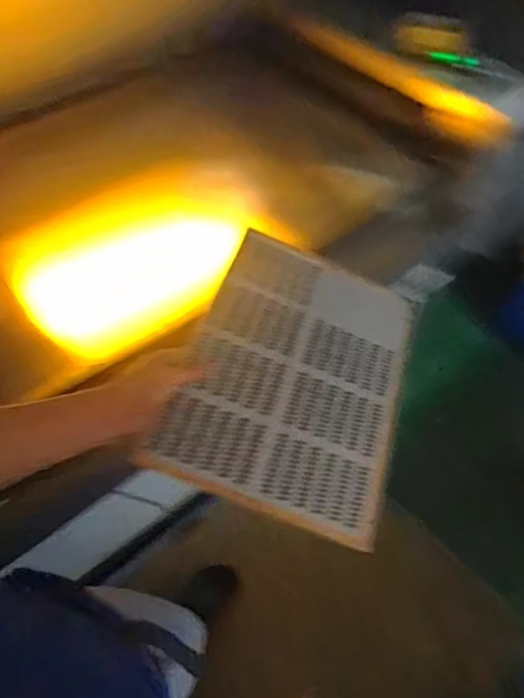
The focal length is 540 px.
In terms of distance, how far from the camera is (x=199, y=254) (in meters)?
1.41

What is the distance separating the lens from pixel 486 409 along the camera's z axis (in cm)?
184.8

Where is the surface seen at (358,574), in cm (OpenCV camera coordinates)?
(24.2, 56.7, 136.4)

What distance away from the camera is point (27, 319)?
1164 millimetres

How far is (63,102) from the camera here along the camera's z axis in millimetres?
1079

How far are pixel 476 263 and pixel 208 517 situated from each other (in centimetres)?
107.0

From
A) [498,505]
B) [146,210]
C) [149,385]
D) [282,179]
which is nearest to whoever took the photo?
[149,385]

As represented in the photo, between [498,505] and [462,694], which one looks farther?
[498,505]

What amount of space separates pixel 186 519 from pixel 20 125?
96.3 cm

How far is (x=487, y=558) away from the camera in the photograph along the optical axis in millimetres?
1707

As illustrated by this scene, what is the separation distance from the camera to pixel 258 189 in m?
1.22

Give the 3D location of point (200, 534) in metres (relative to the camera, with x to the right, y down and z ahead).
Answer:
(-0.154, 0.469, 1.367)

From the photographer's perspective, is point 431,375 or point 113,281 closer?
point 113,281

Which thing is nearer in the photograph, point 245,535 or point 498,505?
point 245,535

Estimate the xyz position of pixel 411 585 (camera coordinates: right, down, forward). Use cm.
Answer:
(36.4, 57.9, 132.5)

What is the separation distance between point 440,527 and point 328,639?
0.65 m

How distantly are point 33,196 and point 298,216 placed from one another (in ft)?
1.95

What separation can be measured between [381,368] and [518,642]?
916mm

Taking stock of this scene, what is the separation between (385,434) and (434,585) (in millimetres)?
854

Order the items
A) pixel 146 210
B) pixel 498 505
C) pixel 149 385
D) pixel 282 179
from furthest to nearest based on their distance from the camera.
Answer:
pixel 498 505
pixel 146 210
pixel 282 179
pixel 149 385

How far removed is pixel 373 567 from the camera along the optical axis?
1.36m

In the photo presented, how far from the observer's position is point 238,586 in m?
1.35

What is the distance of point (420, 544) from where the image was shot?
1.35 m
